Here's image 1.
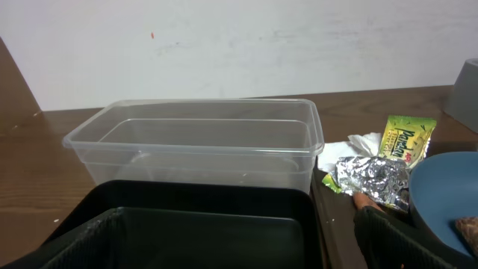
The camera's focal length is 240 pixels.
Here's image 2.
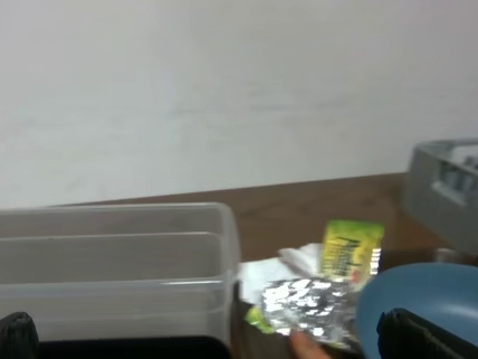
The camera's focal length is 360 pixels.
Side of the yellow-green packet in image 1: right.
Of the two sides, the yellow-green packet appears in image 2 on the right.
